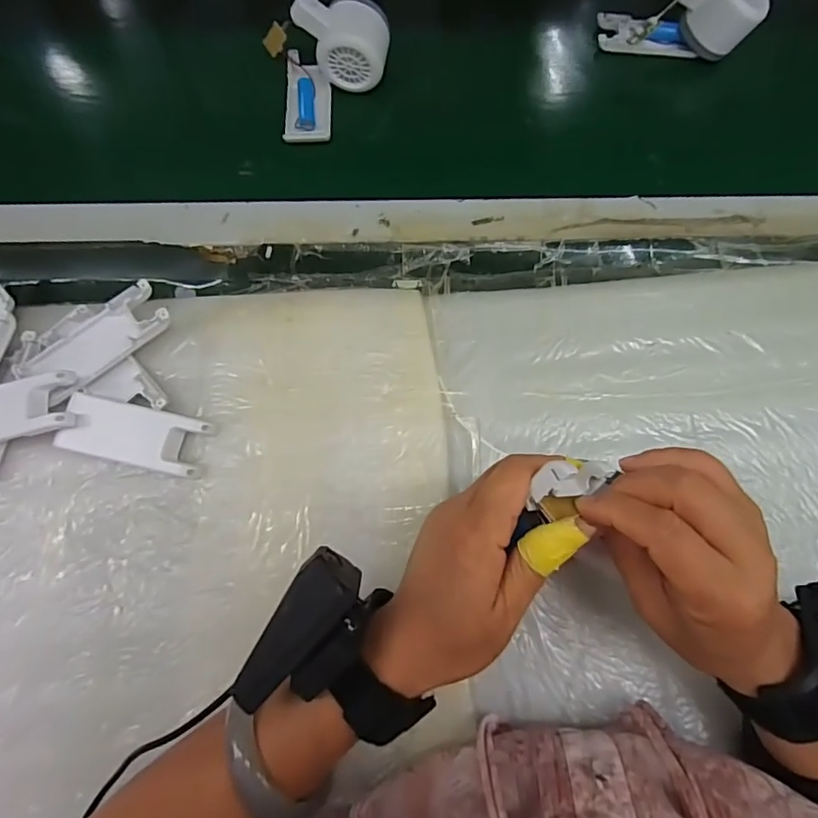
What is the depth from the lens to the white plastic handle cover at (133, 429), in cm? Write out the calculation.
Opposite edges: (56, 433), (199, 468)
Physical size parallel to the image plane ≈ 9.9 cm
Size in pixels = √((199 - 56)² + (468 - 433)²) = 147 px
Focal length ≈ 510 px
Distance = focal length × physical size / size in pixels = 510 × 9.9 / 147 = 34.3 cm
